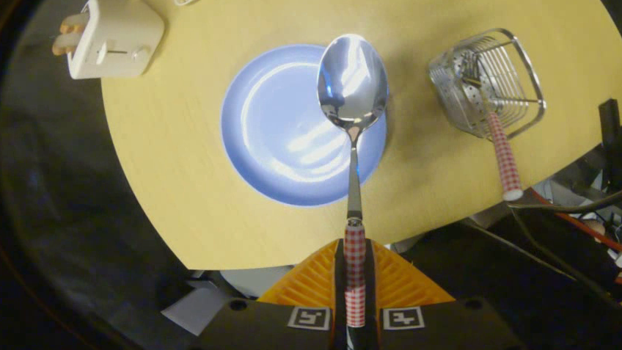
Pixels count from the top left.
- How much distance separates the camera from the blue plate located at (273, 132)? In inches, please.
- Roughly 11.7 in.
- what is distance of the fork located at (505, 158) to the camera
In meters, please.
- Roughly 0.129 m.
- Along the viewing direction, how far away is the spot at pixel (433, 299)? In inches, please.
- Roughly 2.9 in.
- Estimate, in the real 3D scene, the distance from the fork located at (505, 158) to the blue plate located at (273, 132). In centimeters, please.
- Roughly 25.4 cm.
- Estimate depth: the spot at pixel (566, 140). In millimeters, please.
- Roughly 194 mm.
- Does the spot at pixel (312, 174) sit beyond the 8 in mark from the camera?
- Yep.
